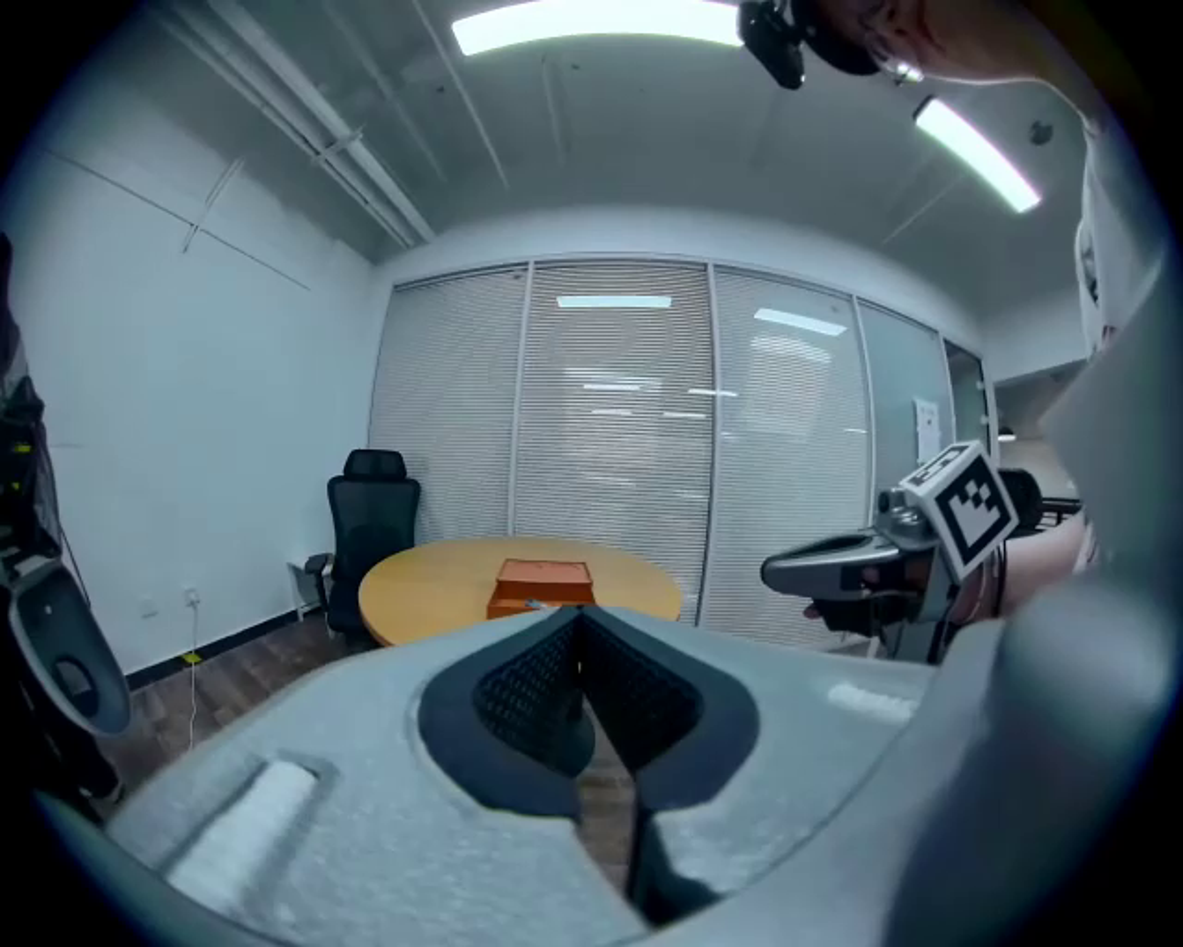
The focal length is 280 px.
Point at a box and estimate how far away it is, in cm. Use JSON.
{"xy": [542, 583], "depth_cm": 67.7}
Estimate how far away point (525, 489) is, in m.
1.527
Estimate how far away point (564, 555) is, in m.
1.119
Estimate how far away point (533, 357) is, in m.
1.524
